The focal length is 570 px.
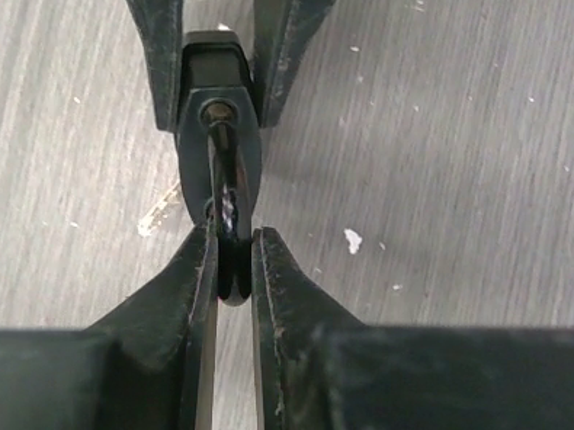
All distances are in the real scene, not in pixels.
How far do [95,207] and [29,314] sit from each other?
57mm

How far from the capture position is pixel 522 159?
0.821 ft

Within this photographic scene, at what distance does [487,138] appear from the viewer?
250mm

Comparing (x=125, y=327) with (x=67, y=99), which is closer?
(x=125, y=327)

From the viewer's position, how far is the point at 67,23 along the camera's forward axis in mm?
243

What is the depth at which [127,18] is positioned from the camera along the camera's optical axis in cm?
24.3

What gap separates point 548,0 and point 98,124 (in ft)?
0.667

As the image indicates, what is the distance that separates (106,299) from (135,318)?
0.579 ft

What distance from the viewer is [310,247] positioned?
251 millimetres

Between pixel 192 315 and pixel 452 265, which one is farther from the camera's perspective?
pixel 452 265

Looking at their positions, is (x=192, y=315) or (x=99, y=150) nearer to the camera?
(x=192, y=315)

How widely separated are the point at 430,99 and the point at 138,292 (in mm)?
185

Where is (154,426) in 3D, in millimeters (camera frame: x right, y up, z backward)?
(-13, -20, -55)

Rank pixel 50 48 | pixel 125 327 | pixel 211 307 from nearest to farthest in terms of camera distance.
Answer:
pixel 125 327 → pixel 211 307 → pixel 50 48

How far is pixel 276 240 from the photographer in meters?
0.132

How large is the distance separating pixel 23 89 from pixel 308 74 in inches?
5.02

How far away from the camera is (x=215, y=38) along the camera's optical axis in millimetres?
184

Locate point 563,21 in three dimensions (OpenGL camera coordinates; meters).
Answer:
(0.118, 0.084, -0.247)

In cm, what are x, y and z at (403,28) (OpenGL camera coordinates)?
(5.0, 8.1, -24.6)

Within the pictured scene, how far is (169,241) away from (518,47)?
0.173m

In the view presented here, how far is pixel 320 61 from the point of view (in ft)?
0.807

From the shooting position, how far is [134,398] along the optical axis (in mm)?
48

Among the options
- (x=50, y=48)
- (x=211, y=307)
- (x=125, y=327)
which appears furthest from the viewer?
(x=50, y=48)
